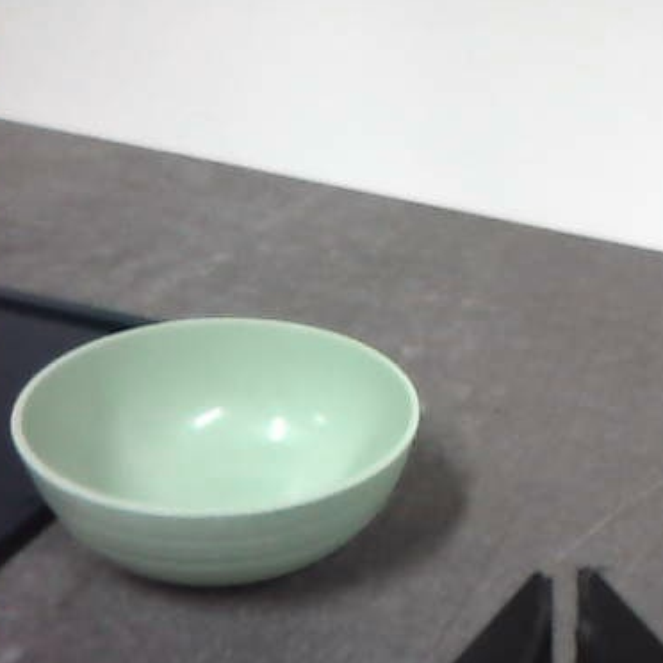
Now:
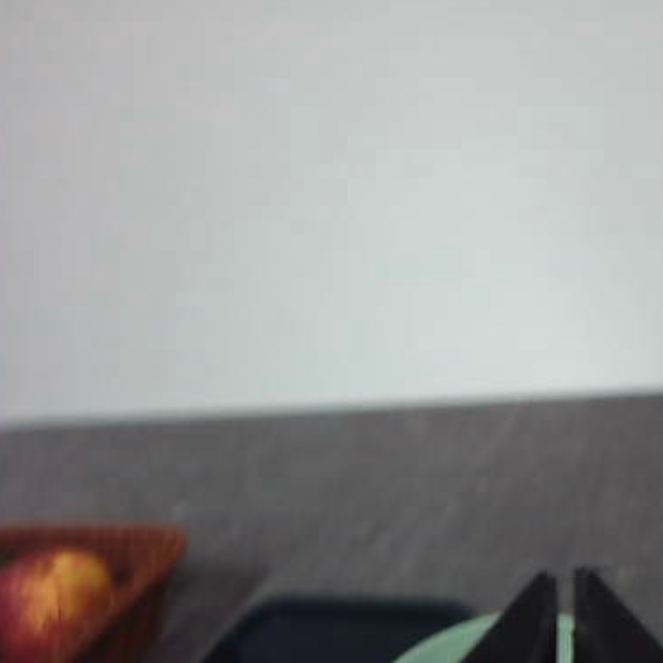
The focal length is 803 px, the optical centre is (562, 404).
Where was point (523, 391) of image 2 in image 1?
[332, 177]
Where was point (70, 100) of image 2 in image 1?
out of view
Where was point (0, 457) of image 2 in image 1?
out of view
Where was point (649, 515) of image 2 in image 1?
[448, 310]
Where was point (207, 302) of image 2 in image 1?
out of view
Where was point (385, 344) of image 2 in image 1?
[179, 77]
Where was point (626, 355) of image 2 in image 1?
[456, 166]
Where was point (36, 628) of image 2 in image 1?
out of view
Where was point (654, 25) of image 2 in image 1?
out of view
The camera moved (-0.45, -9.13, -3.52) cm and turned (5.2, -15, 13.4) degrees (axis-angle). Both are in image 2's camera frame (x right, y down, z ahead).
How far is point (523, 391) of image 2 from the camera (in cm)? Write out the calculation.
Same point in image 1: (332, 177)
Lens distortion: small
With the camera's turn undone = (332, 177) rotated by (-5.2, 15, -13.4) degrees = (514, 294)
Disparity in y = 294 - 391 = -97 px
Pixels from centre = 294 - 404 = -110 px
Depth = (focal length * move down - pixels from centre * move ahead) / disparity = (803 * (-9.13) - (-110) * (-3.52)) / (-97) = (-7331.39 - 387.2) / (-97) = -7718.59 / (-97) = 79.6 cm
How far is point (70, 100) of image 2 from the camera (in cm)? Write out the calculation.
Same point in image 1: out of view, so can't triangulate
Depth ≈ 77.4 cm
